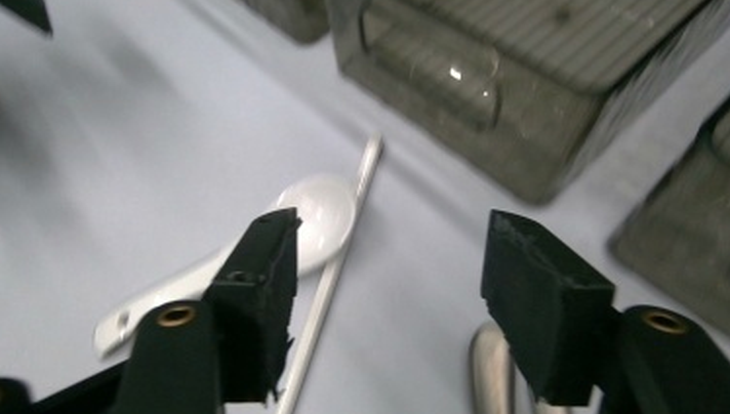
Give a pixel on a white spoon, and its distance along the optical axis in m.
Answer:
(311, 223), 0.195 m

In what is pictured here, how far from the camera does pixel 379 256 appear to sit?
19.8cm

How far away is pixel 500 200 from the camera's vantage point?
0.207 m

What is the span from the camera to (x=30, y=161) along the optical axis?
25.1cm

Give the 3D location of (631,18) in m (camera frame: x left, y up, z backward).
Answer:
(-0.163, 0.116, -0.266)

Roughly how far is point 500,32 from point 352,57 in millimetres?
101

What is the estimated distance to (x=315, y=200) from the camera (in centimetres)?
19.8

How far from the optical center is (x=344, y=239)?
0.186 metres

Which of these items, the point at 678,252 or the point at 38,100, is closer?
the point at 678,252

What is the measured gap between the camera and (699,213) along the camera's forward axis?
141 millimetres

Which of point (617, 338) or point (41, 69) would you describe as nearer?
point (617, 338)

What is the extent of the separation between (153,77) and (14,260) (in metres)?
0.139

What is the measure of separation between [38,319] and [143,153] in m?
0.103

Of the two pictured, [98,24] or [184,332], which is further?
[98,24]

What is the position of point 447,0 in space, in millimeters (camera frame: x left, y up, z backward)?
(-56, 140, -290)

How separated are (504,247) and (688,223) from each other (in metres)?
0.095

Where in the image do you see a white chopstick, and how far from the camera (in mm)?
(326, 297), 189 mm

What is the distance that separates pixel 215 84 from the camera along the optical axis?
0.883 feet

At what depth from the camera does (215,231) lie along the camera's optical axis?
213 mm
